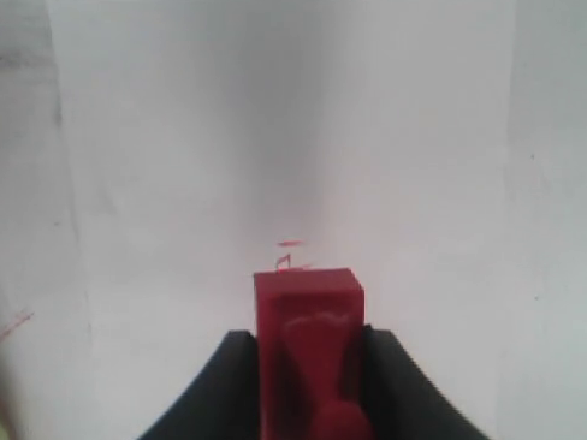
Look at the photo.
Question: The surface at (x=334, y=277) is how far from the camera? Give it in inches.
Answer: 4.7 in

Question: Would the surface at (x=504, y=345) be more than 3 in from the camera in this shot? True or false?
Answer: True

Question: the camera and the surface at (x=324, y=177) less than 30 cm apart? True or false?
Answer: True

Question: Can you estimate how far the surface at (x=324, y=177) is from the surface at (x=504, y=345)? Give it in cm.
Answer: 7.0 cm

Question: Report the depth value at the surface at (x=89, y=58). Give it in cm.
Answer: 13.3 cm

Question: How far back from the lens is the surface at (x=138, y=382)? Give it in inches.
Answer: 6.0 in

